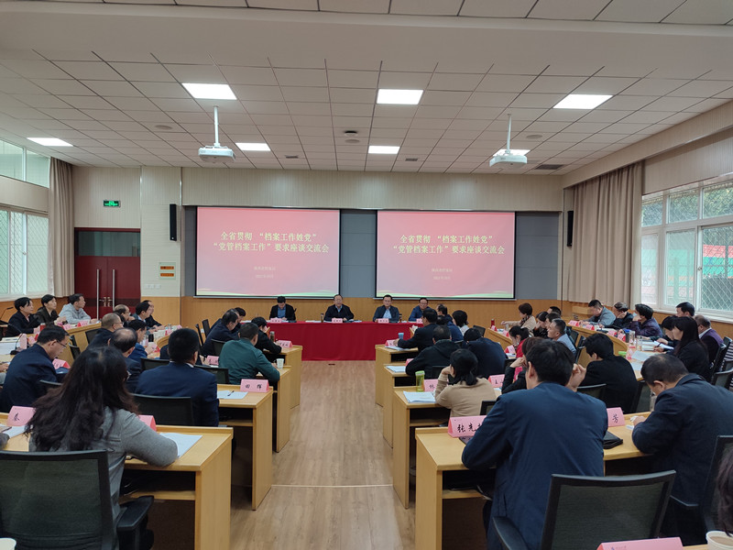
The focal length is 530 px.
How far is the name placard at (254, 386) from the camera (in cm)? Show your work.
Edge pixels: (240, 385), (269, 385)
Real span ≈ 23.4 cm
Span in the image = 269 − 240 = 29 px
Distance = focal length × real span ÷ span in the image = 530 × 23.4 ÷ 29 = 427.7 cm
